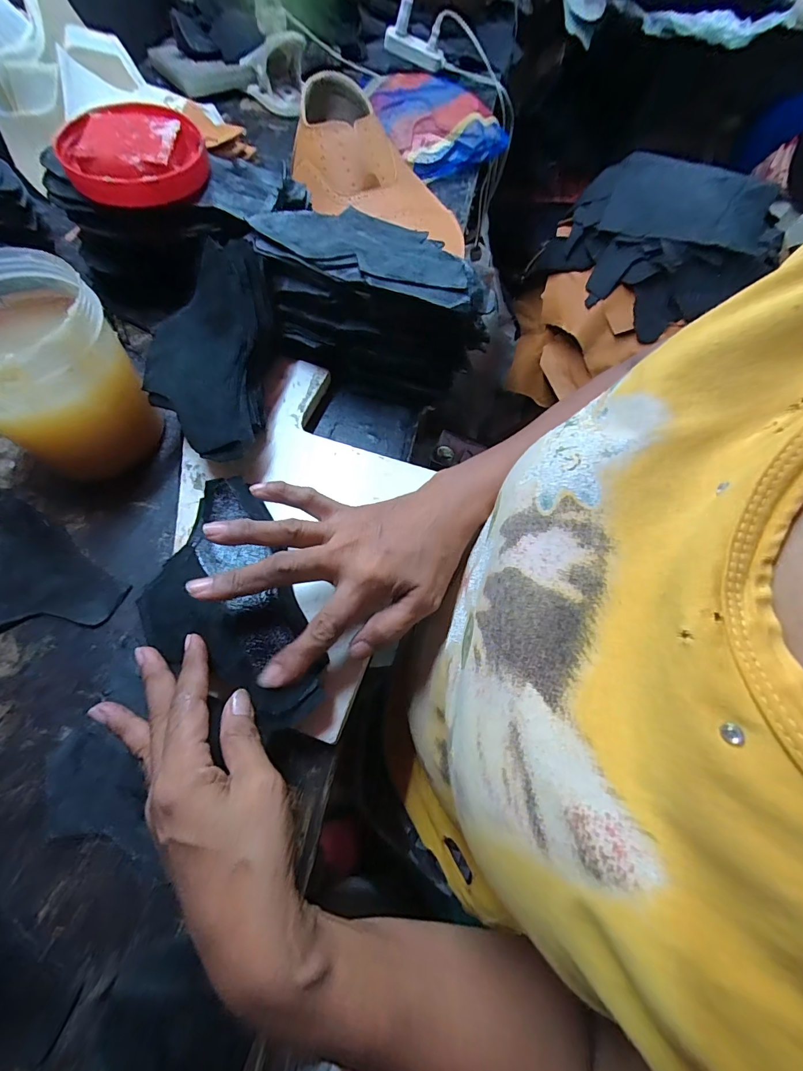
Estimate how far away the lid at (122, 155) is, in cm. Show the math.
Opposite edges: (54, 154), (207, 154)
Real size ≈ 13.4 cm
Size in pixels = 207 − 54 = 153 px
Focal length ≈ 410 px
Depth = focal length × real size ÷ size in pixels = 410 × 13.4 ÷ 153 = 35.9 cm
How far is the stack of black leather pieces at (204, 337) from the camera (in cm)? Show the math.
Opposite edges: (233, 240), (203, 457)
Real size ≈ 17.9 cm
Size in pixels = √((233 − 203)² + (457 − 240)²) = 219 px
Depth = focal length × real size ÷ size in pixels = 410 × 17.9 ÷ 219 = 33.5 cm
